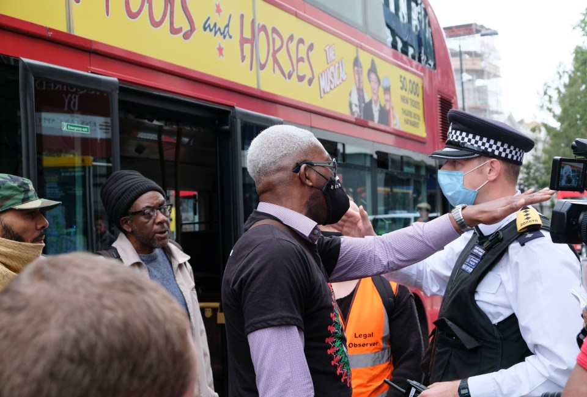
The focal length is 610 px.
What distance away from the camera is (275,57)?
4832 mm

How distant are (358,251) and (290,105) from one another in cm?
278

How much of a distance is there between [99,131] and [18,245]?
3.20 ft

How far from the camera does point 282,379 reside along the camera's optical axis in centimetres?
165

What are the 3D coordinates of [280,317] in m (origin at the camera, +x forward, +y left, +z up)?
(1.65, 0.04, -0.32)

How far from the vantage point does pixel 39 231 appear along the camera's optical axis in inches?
106

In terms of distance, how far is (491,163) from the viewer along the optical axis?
2520mm

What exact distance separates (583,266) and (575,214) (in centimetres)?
20

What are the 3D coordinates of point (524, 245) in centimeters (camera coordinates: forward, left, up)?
(214, -81, -17)

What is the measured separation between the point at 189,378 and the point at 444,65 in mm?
8347

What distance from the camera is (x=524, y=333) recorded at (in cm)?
208

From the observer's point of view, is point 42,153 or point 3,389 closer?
point 3,389

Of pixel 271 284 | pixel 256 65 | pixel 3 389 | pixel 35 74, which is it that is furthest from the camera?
pixel 256 65

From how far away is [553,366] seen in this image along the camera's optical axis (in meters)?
1.97

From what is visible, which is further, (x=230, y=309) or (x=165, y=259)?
(x=165, y=259)

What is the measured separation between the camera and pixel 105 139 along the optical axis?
3312mm

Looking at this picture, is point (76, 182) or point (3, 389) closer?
point (3, 389)

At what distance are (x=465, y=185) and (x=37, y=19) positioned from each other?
219cm

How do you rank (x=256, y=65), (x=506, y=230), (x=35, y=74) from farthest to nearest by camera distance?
(x=256, y=65), (x=35, y=74), (x=506, y=230)

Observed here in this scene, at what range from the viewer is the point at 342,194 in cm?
220

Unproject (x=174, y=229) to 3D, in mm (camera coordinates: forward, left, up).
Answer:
(6477, 1260, -334)

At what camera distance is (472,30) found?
6262 centimetres

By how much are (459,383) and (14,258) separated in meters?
1.78
